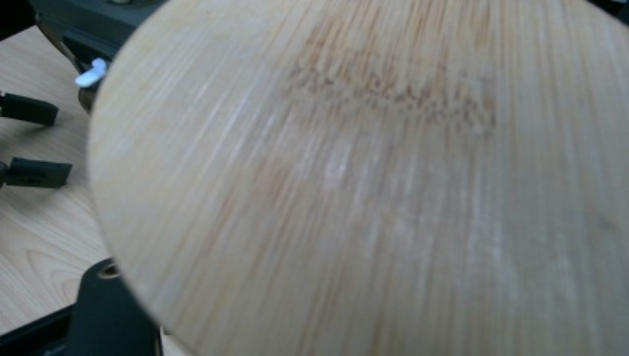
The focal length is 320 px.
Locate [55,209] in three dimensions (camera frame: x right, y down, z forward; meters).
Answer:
(-0.218, 0.027, 0.269)

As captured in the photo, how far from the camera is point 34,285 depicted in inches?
9.09

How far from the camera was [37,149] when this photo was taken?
310 millimetres

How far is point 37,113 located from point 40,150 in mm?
38

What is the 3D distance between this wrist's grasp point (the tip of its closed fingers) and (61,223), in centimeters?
26.4

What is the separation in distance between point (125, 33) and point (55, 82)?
0.269 m

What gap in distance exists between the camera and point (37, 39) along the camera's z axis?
1.396 feet

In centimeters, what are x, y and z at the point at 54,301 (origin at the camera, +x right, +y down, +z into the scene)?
(-18.2, 8.7, 22.4)

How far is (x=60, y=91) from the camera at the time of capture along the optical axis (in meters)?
0.362

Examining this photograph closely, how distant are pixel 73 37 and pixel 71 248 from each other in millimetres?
155

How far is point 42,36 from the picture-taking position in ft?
1.413

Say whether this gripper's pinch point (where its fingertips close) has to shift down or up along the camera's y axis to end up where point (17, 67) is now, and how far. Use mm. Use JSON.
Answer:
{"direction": "up", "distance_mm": 140}

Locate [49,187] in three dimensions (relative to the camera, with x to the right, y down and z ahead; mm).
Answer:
(-224, 8, 271)

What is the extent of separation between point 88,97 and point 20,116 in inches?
6.54

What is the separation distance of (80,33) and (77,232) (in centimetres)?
15.1

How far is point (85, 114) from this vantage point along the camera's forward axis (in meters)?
0.339

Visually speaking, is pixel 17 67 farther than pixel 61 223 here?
Yes

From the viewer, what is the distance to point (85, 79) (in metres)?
0.206

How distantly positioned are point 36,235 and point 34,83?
8.54 inches

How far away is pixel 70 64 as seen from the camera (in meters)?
0.393

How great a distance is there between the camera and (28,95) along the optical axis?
0.358m
